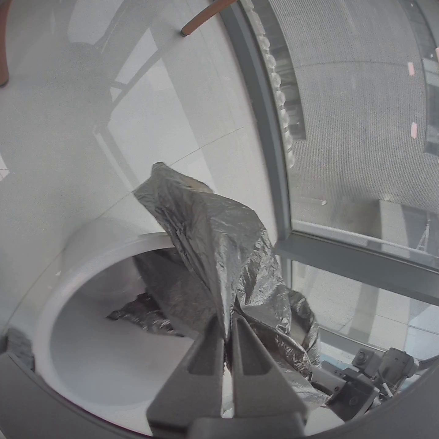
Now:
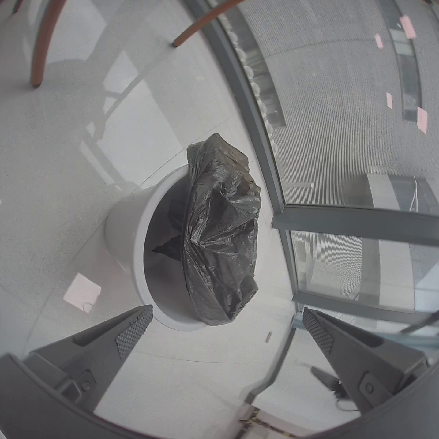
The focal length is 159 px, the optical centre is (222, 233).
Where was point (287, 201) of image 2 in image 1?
[294, 226]
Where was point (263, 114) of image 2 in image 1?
[284, 125]
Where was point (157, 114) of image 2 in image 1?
[143, 114]
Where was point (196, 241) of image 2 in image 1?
moved
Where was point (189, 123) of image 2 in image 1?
[187, 129]
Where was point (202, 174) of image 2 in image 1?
moved
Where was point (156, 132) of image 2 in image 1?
[139, 138]
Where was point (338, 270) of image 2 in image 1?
[334, 302]
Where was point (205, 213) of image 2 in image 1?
moved
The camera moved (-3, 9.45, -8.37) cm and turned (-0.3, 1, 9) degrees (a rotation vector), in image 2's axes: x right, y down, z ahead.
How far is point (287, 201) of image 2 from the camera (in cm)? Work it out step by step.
Same point in image 1: (294, 226)
Lens distortion: too large to triangulate
Estimated depth ≈ 96.8 cm
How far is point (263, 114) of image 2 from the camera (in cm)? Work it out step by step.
Same point in image 1: (284, 125)
Lens distortion: too large to triangulate
Estimated depth ≈ 62.6 cm
